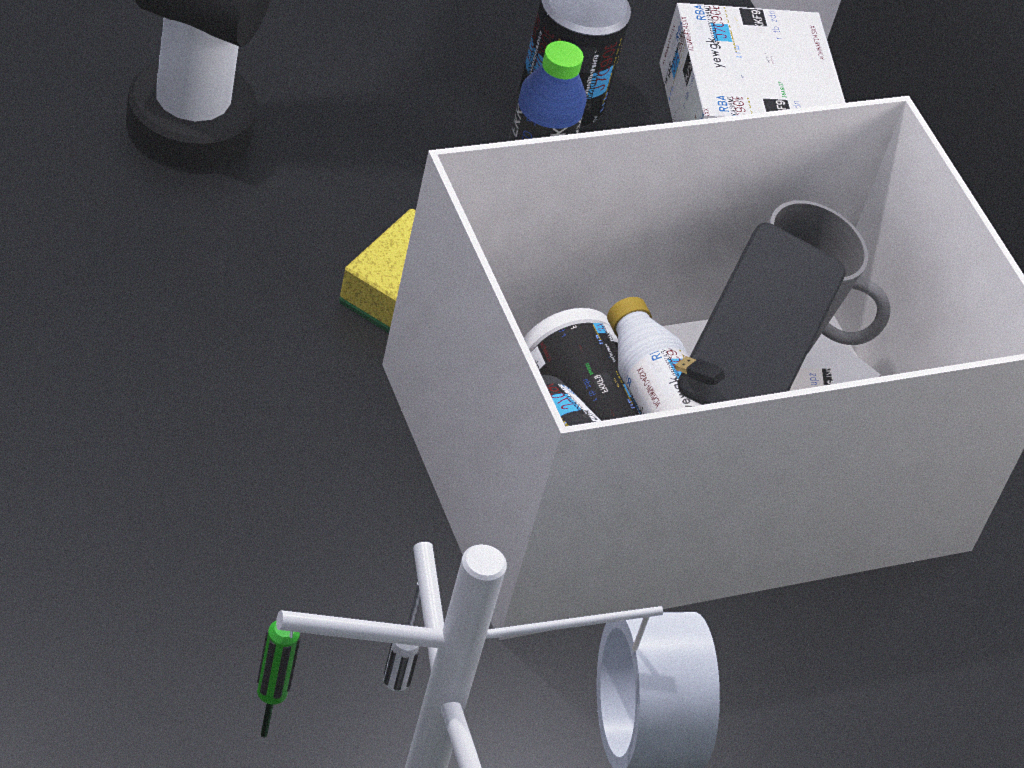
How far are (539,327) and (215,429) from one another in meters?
0.247

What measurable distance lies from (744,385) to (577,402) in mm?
116

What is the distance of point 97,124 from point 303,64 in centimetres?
19.1

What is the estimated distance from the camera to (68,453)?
1.805m

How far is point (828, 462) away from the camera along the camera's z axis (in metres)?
1.739

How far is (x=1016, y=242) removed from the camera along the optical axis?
248.9 cm

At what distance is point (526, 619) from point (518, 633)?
1.036ft

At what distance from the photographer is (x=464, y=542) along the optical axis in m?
1.801

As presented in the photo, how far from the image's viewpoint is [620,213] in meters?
1.872

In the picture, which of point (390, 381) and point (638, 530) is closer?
point (638, 530)

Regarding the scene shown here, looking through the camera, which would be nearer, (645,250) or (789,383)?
(789,383)

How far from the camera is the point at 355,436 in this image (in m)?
1.864

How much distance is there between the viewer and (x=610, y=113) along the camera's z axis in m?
2.157

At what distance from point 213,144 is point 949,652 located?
68.7cm

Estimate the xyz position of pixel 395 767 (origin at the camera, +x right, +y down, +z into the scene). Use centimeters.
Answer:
(-7.6, 25.2, 167.9)

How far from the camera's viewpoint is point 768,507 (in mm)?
1756

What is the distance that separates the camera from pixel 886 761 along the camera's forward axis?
1755 mm

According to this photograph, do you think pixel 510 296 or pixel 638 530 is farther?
pixel 510 296

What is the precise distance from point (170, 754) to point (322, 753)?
0.325 ft

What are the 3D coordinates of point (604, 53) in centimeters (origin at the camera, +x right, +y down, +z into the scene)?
(7.5, -26.8, 207.5)

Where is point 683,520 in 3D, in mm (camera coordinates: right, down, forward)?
(116, 92, 1730)
